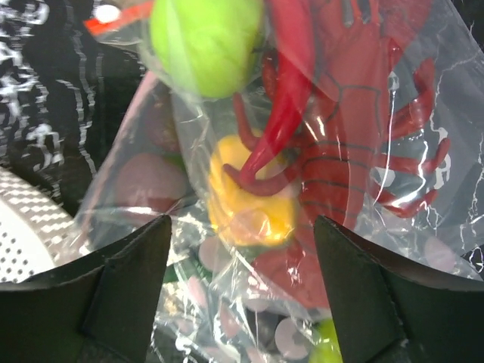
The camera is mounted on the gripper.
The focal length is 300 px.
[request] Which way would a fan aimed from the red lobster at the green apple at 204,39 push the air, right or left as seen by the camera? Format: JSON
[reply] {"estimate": "left"}
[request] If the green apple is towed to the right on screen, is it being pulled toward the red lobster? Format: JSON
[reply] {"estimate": "yes"}
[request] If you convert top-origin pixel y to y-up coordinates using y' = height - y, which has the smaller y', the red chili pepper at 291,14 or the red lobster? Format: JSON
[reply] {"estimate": "the red lobster"}
